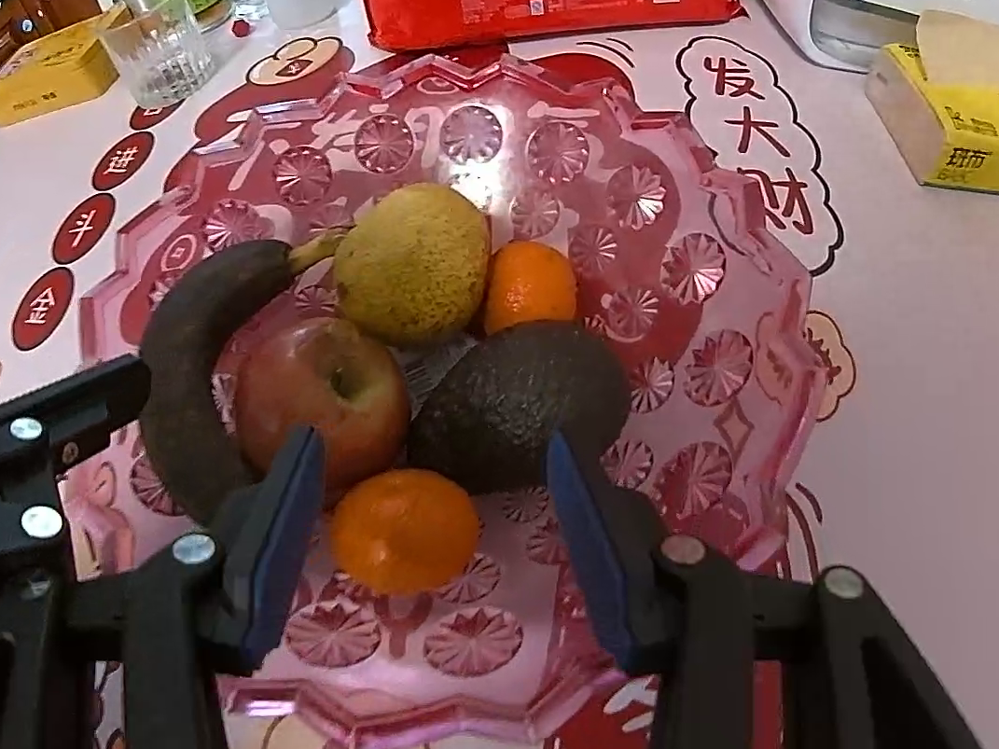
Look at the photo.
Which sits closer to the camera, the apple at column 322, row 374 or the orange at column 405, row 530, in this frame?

the orange

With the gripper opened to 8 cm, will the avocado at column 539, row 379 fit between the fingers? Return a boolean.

true

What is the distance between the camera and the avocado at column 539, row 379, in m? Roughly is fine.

about 0.17 m

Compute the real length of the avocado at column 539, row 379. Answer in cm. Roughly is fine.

about 8 cm

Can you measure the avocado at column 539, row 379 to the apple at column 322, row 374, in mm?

about 71 mm

